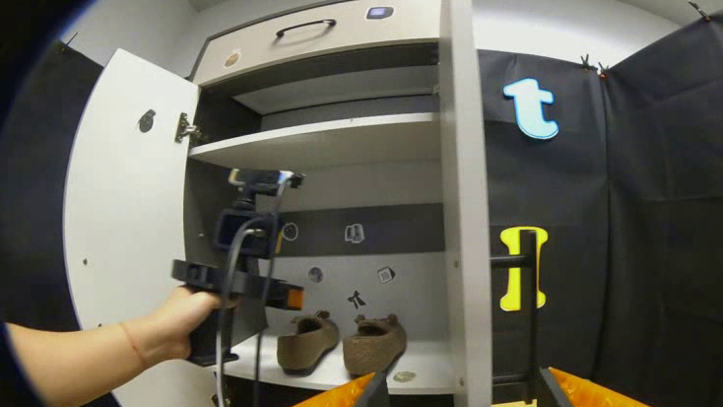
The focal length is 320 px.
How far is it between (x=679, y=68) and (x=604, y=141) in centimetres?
51.9

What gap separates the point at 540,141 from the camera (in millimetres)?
1049

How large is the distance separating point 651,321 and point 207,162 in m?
1.382

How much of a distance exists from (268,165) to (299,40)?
336mm

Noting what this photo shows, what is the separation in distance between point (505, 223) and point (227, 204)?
892mm

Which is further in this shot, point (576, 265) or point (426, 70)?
point (576, 265)

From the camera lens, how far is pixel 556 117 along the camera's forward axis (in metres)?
1.053

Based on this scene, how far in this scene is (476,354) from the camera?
0.148 meters

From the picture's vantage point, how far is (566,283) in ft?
3.091

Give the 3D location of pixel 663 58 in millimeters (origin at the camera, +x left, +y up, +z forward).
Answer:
(-951, 643, 599)

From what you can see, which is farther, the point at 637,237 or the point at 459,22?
the point at 637,237

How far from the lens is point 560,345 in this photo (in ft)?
2.967

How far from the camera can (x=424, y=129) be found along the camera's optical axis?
0.507m

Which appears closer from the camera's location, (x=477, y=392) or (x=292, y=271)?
(x=477, y=392)

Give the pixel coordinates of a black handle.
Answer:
(528, 307)

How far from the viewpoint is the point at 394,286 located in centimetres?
71.8

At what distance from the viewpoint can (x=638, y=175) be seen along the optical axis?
791 mm

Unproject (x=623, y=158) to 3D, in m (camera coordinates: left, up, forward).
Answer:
(-0.965, 0.235, 0.885)
